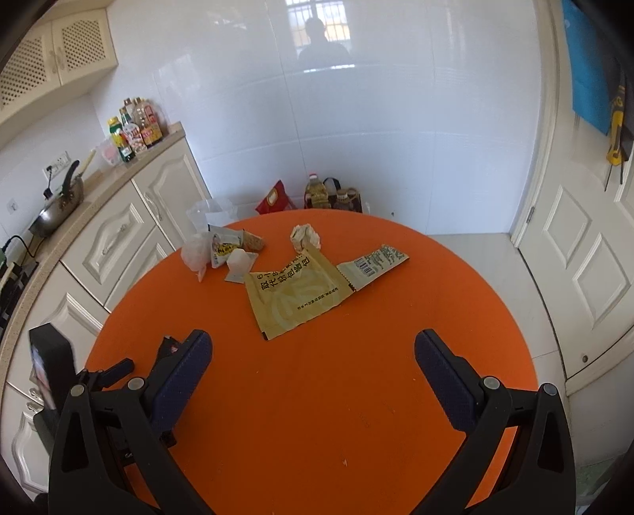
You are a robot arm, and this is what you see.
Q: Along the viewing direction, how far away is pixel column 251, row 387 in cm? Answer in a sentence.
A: Pixel column 251, row 387 sits about 19.8 centimetres away.
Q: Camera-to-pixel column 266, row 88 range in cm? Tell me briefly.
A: Around 80.4 centimetres.
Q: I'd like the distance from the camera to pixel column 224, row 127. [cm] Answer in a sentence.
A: The depth is 93.5 centimetres.
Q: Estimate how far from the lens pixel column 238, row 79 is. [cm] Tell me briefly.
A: Depth: 77.3 centimetres.
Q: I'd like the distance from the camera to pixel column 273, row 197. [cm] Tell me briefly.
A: 107.1 centimetres, roughly.
